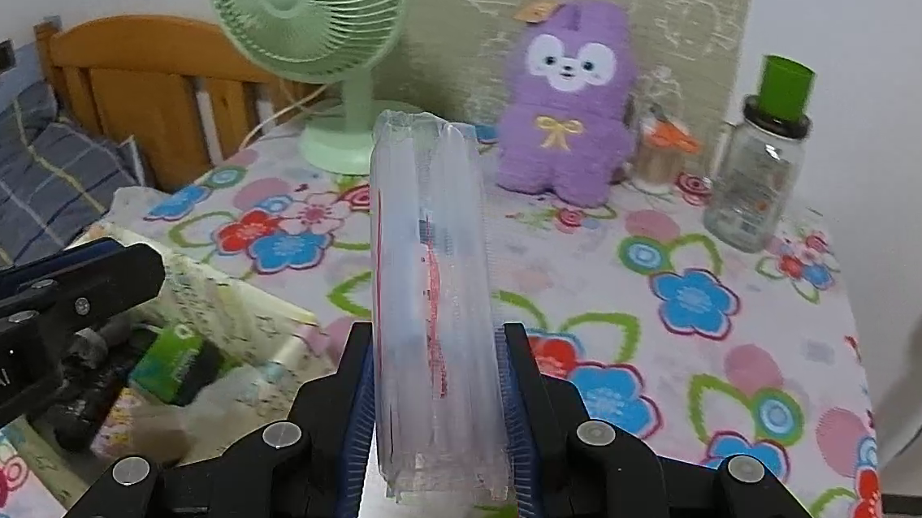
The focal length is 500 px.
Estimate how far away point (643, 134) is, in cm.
49.1
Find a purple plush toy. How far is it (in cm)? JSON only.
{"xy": [563, 135], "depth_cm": 47.1}
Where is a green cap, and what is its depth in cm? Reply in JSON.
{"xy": [785, 79], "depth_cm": 34.6}
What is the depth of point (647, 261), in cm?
42.1
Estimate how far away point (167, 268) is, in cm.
27.8
